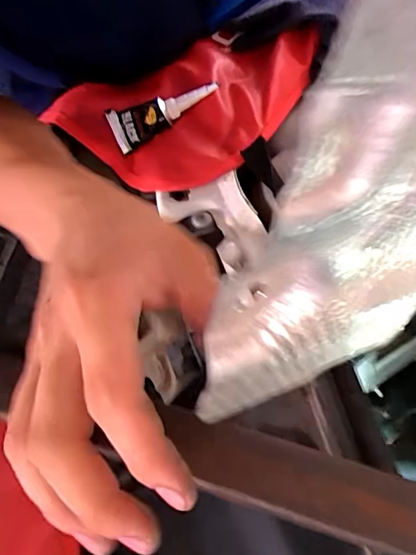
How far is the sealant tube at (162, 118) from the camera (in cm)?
43.0
